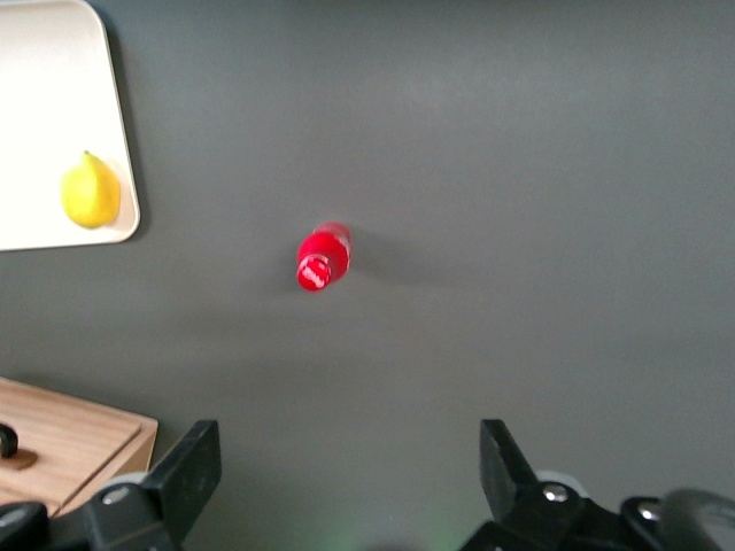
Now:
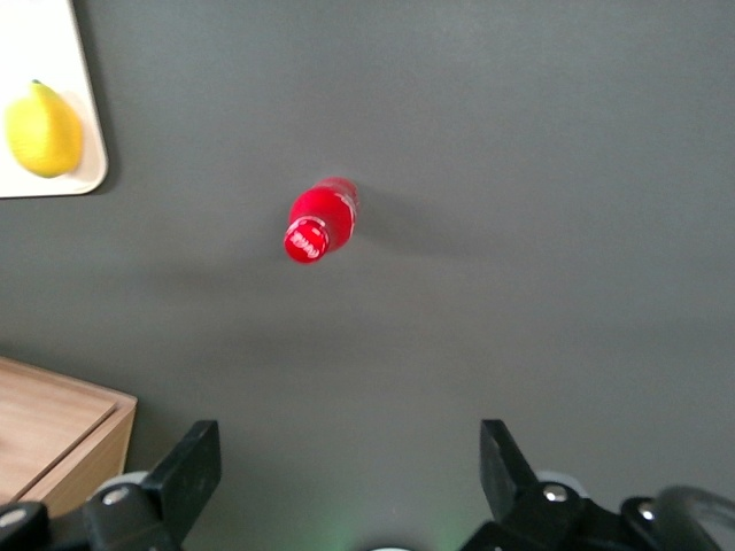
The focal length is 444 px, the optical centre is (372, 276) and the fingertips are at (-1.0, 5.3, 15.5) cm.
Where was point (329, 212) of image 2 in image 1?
[329, 251]
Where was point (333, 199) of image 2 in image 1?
[332, 240]
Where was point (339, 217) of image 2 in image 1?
[337, 254]
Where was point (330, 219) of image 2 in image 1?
[331, 256]
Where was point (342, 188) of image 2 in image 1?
[339, 231]
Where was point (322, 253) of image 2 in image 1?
[326, 283]
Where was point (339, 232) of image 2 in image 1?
[338, 266]
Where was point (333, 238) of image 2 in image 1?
[334, 271]
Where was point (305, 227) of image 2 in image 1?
[313, 263]
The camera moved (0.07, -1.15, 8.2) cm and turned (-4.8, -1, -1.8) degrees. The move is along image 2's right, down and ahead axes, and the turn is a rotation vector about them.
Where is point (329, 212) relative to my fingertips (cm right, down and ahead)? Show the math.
Same point in image 1: (329, 251)
Lens distortion: small
With the camera's turn undone = (329, 251) rotated by (4.8, 1, 1.8) degrees = (338, 212)
Shift in x = 338 - 329 = 9 px, too small to triangulate
Depth: about 30.8 cm
Right of the camera = (x - centre x) * depth / focal length = (329 - 372) * 30.8 / 444 = -3.0 cm
Down from the camera = (y - centre y) * depth / focal length = (212 - 276) * 30.8 / 444 = -4.4 cm
From the fingertips = (right, down, depth) - fingertips = (-3.0, -4.4, 30.8) - (-1.0, 5.3, 15.5) = (-2.0, -9.7, 15.3) cm
If I closed now, would that point be between the fingertips? no
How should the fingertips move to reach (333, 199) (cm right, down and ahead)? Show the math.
Same point in image 1: (332, 240)
Lens distortion: small
With the camera's turn undone = (332, 240) rotated by (4.8, 1, 1.8) degrees = (341, 201)
Shift in x = 341 - 333 = 8 px, too small to triangulate
Depth: about 33.1 cm
Right of the camera = (x - centre x) * depth / focal length = (333 - 372) * 33.1 / 444 = -2.9 cm
Down from the camera = (y - centre y) * depth / focal length = (199 - 276) * 33.1 / 444 = -5.7 cm
From the fingertips = (right, down, depth) - fingertips = (-2.9, -5.7, 33.1) - (-1.0, 5.3, 15.5) = (-1.9, -11.0, 17.6) cm
If I closed now, would that point be between the fingertips? no
